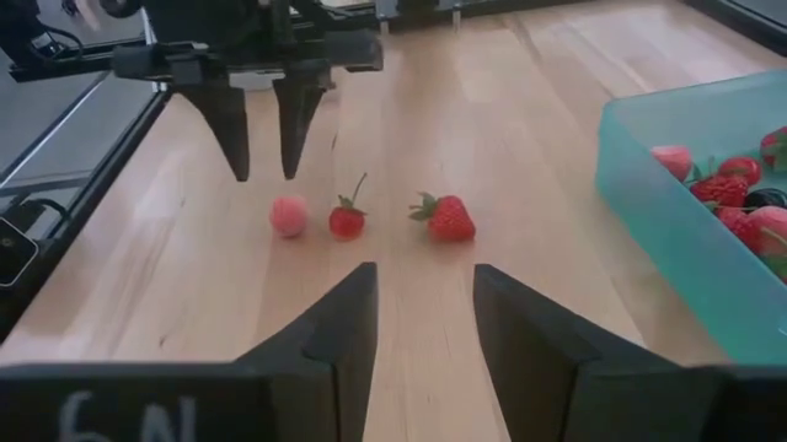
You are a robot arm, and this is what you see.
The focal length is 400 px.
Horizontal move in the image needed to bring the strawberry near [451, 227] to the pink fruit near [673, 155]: right.
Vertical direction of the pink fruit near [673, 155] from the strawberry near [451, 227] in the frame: up
